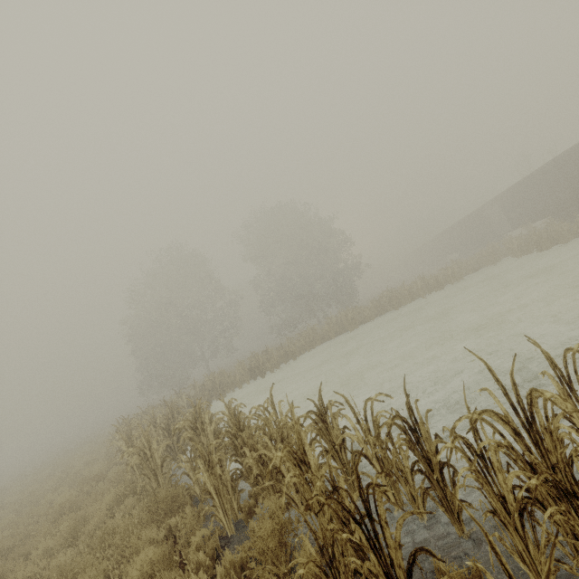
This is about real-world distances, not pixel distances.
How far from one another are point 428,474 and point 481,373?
5131mm

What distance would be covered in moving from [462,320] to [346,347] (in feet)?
26.5

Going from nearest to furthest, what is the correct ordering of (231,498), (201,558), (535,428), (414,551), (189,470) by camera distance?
(414,551), (535,428), (201,558), (231,498), (189,470)

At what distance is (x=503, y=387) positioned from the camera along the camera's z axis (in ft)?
8.29

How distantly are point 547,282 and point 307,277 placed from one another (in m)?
28.9

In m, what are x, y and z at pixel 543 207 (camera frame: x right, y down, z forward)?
(20.23, -6.53, 23.08)

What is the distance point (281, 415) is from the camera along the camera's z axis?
5965mm

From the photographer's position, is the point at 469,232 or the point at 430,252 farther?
the point at 430,252

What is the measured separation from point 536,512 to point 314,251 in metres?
32.0

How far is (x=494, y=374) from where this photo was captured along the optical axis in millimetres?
2562

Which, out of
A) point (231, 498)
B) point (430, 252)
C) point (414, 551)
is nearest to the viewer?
point (414, 551)

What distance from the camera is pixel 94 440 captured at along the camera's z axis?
81.6 feet

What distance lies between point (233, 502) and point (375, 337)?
15.3 metres

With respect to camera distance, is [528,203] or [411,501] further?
[528,203]

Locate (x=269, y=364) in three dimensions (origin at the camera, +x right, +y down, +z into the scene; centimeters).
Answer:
(-148, 543, 2106)

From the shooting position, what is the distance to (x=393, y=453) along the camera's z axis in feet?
10.4

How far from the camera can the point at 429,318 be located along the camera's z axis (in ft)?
58.0

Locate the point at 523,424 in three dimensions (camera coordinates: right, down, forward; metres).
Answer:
(2.00, 1.16, 2.47)

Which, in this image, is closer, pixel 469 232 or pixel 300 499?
pixel 300 499

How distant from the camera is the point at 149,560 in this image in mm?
4406

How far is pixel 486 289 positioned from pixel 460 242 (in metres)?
24.3

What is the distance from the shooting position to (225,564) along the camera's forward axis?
3.84 meters
